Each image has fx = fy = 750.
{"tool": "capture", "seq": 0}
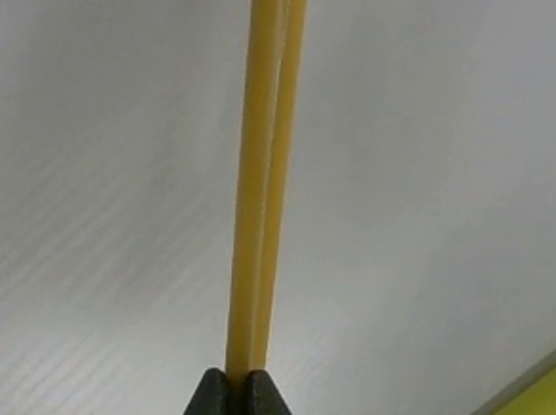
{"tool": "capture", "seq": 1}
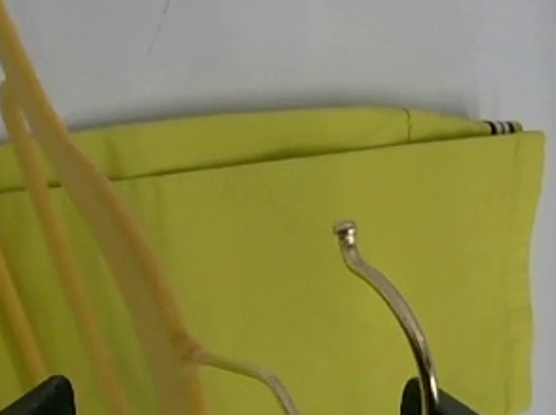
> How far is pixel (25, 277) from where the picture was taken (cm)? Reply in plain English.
As far as I can tell, pixel (25, 277) is 29.6 centimeters from the camera.
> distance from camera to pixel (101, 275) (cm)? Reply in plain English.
Pixel (101, 275) appears at a camera distance of 31.5 centimeters.
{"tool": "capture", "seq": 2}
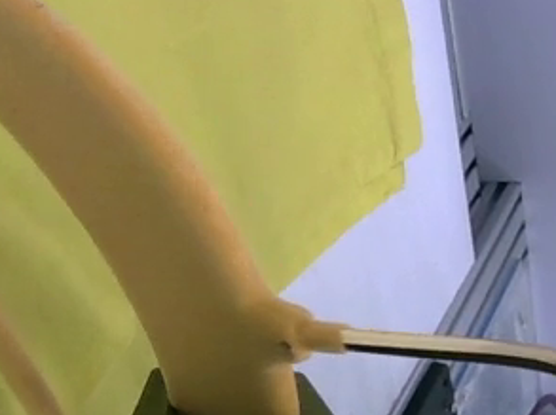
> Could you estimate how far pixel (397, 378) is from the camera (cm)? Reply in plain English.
The camera sees pixel (397, 378) at a depth of 47.1 centimeters.
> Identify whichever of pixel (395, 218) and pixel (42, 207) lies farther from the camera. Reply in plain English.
Of pixel (395, 218) and pixel (42, 207), the one sitting further away is pixel (395, 218).
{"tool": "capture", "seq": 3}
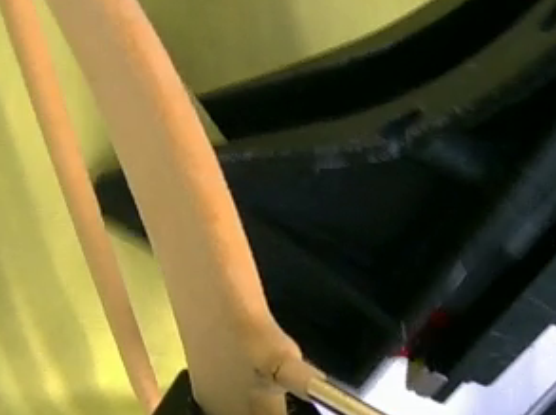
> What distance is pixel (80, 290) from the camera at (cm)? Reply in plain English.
Pixel (80, 290) is at a depth of 21.5 centimeters.
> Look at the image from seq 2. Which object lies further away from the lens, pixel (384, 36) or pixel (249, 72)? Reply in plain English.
Between pixel (384, 36) and pixel (249, 72), the object deeper in the scene is pixel (384, 36).
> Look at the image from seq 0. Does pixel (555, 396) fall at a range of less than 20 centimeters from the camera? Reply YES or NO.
NO
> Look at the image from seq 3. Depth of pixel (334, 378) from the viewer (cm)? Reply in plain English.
Pixel (334, 378) appears at a camera distance of 18.3 centimeters.
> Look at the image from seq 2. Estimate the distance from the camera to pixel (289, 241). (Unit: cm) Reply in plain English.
Looking through the camera, pixel (289, 241) is about 32.6 centimeters away.
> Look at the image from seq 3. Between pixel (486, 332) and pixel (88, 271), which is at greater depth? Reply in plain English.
Ranking pixel (486, 332) and pixel (88, 271) by depth, the farther comes out as pixel (88, 271).
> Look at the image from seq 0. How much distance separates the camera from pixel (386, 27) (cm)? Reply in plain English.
Seen from the camera, pixel (386, 27) lies at a depth of 28.8 centimeters.
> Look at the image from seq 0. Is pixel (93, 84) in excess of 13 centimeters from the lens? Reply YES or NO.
YES
